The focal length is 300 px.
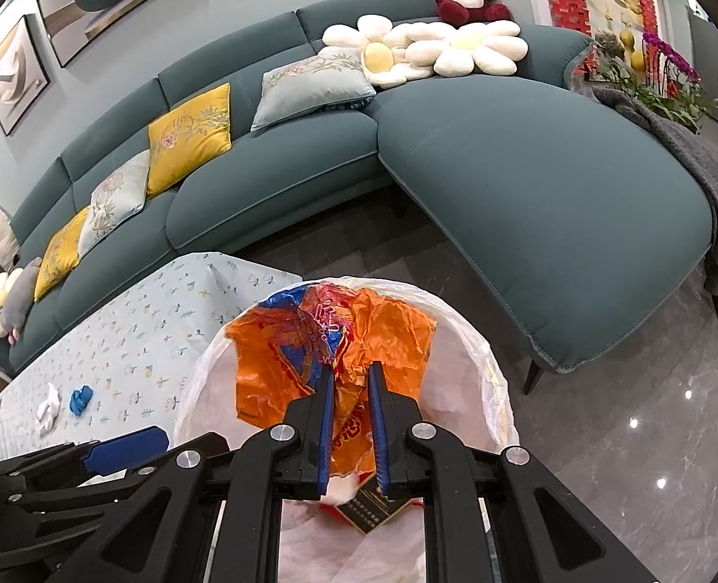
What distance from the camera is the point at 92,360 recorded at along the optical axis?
34.8 centimetres

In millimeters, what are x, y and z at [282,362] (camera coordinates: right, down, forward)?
(-40, 37, 154)

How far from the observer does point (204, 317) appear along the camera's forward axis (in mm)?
336

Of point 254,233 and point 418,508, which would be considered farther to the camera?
point 254,233

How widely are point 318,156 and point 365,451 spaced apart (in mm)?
806

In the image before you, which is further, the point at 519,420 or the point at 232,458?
the point at 519,420

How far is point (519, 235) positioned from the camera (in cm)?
36.6

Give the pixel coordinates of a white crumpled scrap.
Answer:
(48,405)

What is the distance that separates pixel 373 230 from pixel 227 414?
2.955 feet

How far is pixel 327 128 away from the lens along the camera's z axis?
2.605 feet

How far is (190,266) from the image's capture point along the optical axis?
0.418 meters

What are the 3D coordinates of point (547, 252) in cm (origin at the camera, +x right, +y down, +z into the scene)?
(23.9, -5.1, 33.4)

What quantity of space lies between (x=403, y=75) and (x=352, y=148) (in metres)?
0.516

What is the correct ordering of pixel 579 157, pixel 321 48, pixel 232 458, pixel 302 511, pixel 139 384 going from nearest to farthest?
pixel 232 458, pixel 302 511, pixel 139 384, pixel 579 157, pixel 321 48

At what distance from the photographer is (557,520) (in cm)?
4.4

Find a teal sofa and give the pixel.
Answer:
[521,174]

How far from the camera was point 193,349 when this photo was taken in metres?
0.296

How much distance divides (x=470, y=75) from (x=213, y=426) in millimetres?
1203

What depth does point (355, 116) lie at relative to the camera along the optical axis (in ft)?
2.673
